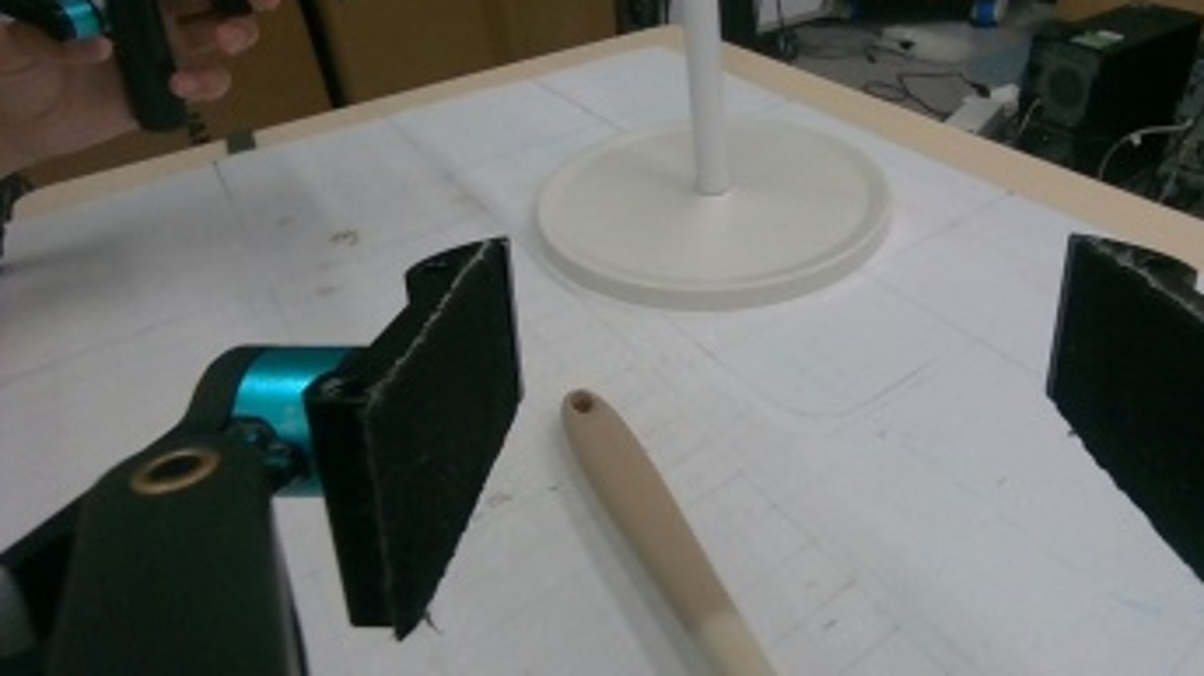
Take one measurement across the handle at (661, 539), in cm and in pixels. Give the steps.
Actual size ≈ 1.9 cm
Edge pixels: (639, 555), (689, 522)
Apparent size = √((689 - 639)² + (555 - 522)²) = 60 px
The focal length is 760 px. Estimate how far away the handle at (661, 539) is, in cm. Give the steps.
Depth = focal length × actual size / apparent size = 760 × 1.9 / 60 = 24.1 cm
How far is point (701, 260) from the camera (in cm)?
38.6
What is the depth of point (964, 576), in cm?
24.8
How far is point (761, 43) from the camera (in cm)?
259.5
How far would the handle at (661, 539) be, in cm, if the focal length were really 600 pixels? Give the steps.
Depth = focal length × actual size / apparent size = 600 × 1.9 / 60 = 19.0 cm
